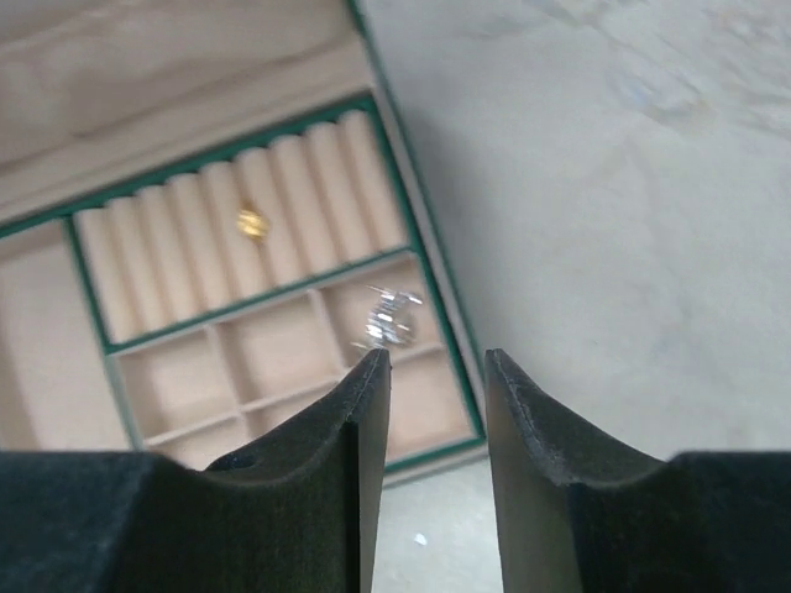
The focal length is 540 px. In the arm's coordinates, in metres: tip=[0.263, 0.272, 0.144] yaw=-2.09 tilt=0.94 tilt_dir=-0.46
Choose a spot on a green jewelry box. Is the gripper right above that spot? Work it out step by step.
Green jewelry box: pixel (157, 303)
Going straight down, the gripper lands at: (452, 349)
Gap right in the picture ≈ -0.131 m
Gap up in the picture ≈ 0.020 m
Picture right, in the arm's axes = (cos(yaw), sin(yaw)) = (cos(-2.09), sin(-2.09)) = (-0.496, -0.868)
Picture up, in the arm's axes = (-sin(yaw), cos(yaw)) = (0.868, -0.496)
Move = gap right × picture right + gap up × picture up = -0.131 × (-0.496, -0.868) + 0.020 × (0.868, -0.496) = (0.082, 0.104) m
Goal = tip + move = (0.263, 0.272) + (0.082, 0.104) = (0.345, 0.376) m
Length of the move = √(0.082² + 0.104²) = 0.132 m
Lined up (within 0.02 m)? 0.132 ≥ 0.02, so no
